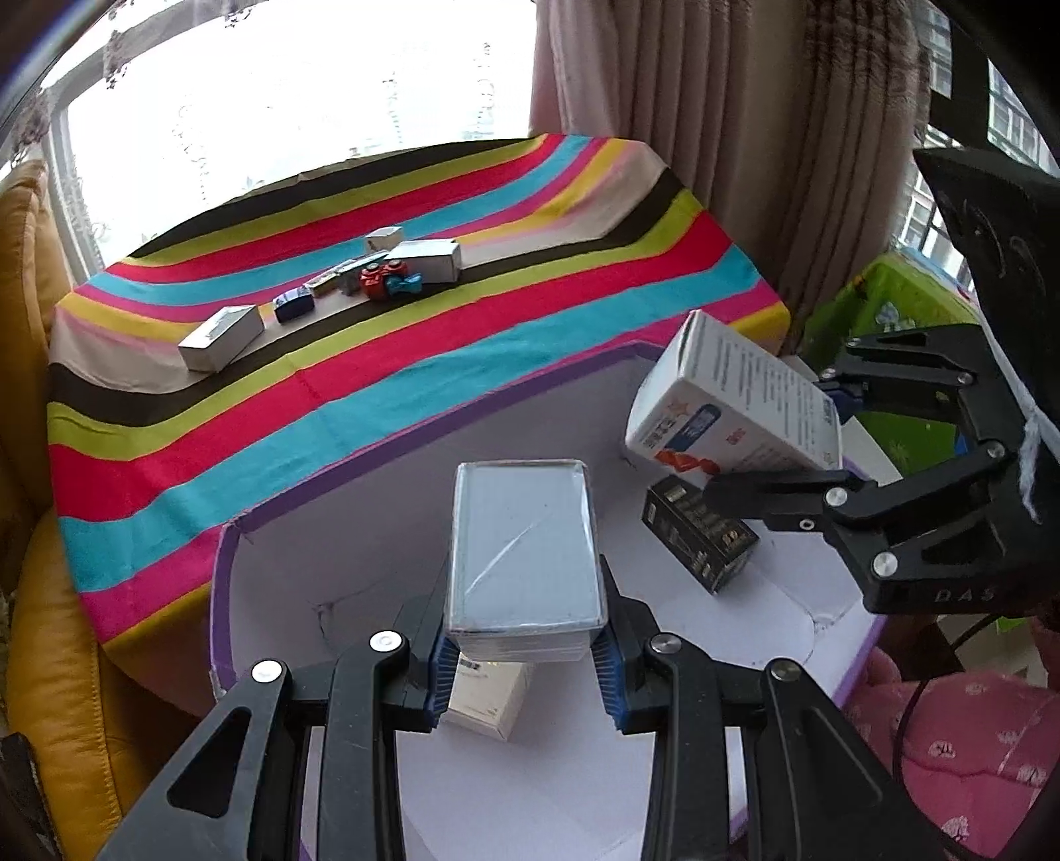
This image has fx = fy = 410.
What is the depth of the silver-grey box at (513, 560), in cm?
9.6
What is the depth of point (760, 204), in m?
0.631
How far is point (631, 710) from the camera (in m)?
0.063
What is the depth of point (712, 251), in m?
0.448
